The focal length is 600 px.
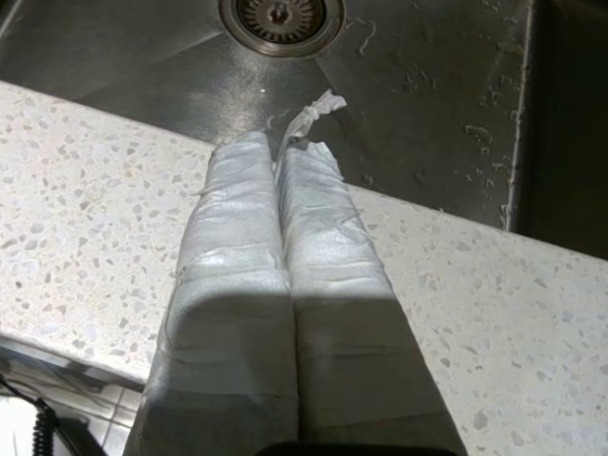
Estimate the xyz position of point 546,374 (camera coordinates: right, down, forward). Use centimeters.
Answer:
(8.3, 5.1, 22.6)

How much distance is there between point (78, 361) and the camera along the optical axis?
0.202m

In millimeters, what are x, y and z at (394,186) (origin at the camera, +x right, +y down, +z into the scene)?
(72, -35, 504)

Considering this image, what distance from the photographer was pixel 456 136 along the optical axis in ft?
1.734

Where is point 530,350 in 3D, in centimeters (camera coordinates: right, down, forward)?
(7.9, 4.3, 22.8)

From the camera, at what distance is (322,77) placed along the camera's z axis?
0.529 meters

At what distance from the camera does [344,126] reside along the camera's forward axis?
0.518 meters

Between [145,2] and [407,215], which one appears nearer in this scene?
[407,215]

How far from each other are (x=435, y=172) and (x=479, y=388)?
0.315m

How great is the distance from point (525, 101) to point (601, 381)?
36.4 centimetres

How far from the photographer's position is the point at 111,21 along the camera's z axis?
20.33 inches

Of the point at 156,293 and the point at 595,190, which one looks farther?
the point at 595,190

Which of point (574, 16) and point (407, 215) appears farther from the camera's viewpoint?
point (574, 16)

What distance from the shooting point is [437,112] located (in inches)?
21.00

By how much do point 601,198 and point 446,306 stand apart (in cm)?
23.6

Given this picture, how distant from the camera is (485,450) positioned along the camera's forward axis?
21.2 cm

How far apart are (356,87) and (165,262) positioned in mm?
355

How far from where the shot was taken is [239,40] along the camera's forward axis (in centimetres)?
53.0

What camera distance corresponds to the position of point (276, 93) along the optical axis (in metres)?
0.517

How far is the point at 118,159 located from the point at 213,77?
306 mm

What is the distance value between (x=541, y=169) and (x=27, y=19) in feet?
1.498
